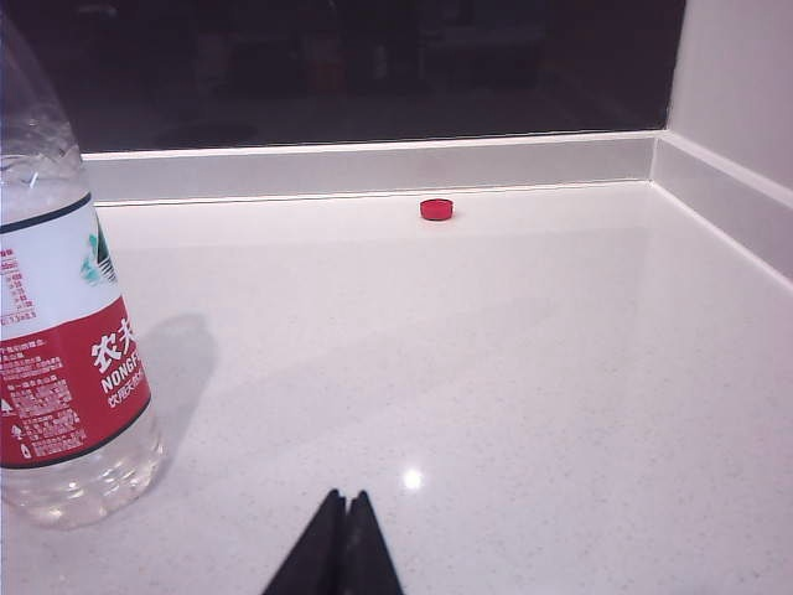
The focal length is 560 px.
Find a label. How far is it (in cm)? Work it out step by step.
Location: (76, 387)
Endpoints: (74, 203), (74, 456)
Apparent size = 456 - 203 = 253 px
Physical size ~ 9.5 cm
Distance from the camera = focal length * physical size / apparent size = 560 * 9.5 / 253 = 21.0 cm
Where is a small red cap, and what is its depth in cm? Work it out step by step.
Location: (436, 210)
Endpoints: (420, 209), (451, 209)
Apparent size = 451 - 420 = 31 px
Physical size ~ 3.0 cm
Distance from the camera = focal length * physical size / apparent size = 560 * 3.0 / 31 = 54.2 cm
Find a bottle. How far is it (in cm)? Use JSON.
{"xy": [81, 453], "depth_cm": 21.6}
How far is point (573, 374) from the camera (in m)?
0.313
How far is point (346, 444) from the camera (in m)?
0.269
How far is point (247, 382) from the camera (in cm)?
31.7
